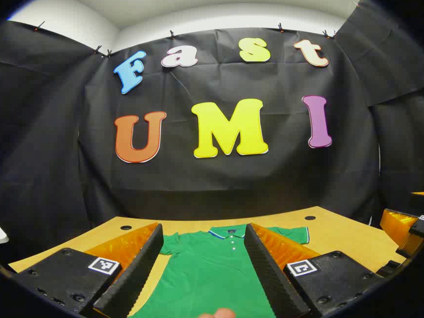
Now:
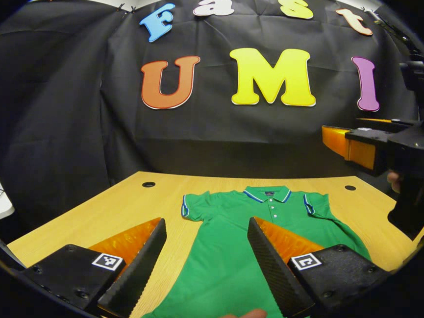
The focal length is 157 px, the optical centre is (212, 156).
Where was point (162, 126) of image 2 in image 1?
[134, 177]
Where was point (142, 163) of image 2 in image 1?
[119, 211]
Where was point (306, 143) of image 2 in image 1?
[262, 186]
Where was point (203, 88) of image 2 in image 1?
[169, 143]
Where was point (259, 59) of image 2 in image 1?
[217, 113]
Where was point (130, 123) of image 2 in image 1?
[107, 173]
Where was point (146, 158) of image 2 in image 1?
[122, 207]
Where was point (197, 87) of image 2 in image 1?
[164, 142]
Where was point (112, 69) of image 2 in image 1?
[89, 119]
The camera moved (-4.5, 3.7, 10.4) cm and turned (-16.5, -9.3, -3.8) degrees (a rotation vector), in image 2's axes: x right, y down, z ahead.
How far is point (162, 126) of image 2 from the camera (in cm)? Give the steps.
In image 1: (134, 177)
Lens distortion: too large to triangulate
Depth ≈ 65.8 cm
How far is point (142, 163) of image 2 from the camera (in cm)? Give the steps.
In image 1: (119, 211)
Lens distortion: too large to triangulate
Depth ≈ 75.5 cm
